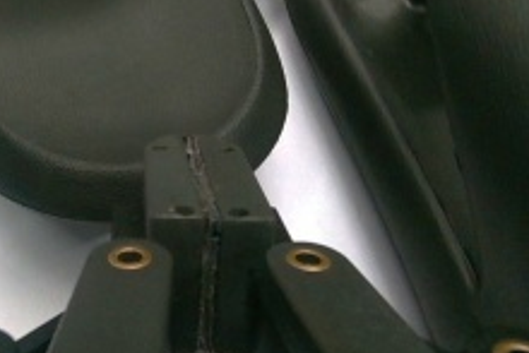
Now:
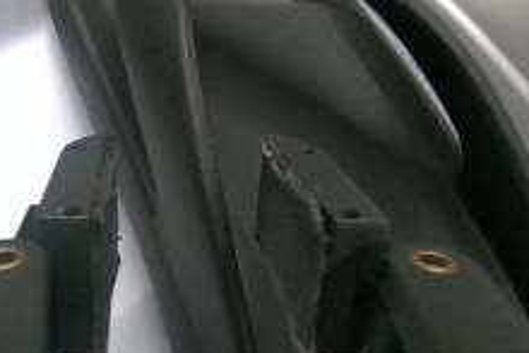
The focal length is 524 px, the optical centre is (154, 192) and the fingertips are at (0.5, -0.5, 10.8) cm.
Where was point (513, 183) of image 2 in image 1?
out of view
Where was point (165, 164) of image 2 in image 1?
[502, 245]
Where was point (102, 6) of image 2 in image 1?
[358, 20]
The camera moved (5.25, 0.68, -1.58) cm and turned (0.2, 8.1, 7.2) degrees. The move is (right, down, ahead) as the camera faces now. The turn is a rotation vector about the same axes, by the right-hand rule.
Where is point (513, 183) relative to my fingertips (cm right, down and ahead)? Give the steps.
Match in image 1: out of view, so can't triangulate
Depth ≈ 14.1 cm
Right of the camera = (x − centre x) × depth / focal length = (513 − 154) × 14.1 / 524 = 9.7 cm
Down from the camera = (y − centre y) × depth / focal length = (183 − 192) × 14.1 / 524 = -0.2 cm
From the fingertips = (right, down, depth) − fingertips = (9.7, -0.2, 14.1) − (0.5, -0.5, 10.8) = (9.2, 0.3, 3.3) cm
Between the fingers? no
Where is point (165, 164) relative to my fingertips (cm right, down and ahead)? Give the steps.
Match in image 1: (502, 245)
Lens distortion: small
Corrected for the turn = (502, 245) rotated by (-0.2, -8.1, -7.2) degrees = (408, 206)
Shift in x = 408 − 165 = 243 px
Pixels from centre = 408 − 154 = 254 px
Depth = (focal length × move right − pixels from centre × move ahead) / shift = (524 × 5.25 − 254 × (-1.58)) / 243 = (2751 − (-401.32)) / 243 = 3152.32 / 243 = 13.0 cm
Right of the camera = (x − centre x) × depth / focal length = (165 − 154) × 13.0 / 524 = 0.3 cm
Down from the camera = (y − centre y) × depth / focal length = (164 − 192) × 13.0 / 524 = -0.7 cm
From the fingertips = (right, down, depth) − fingertips = (0.3, -0.7, 13.0) − (0.5, -0.5, 10.8) = (-0.2, -0.2, 2.2) cm
Between the fingers? no
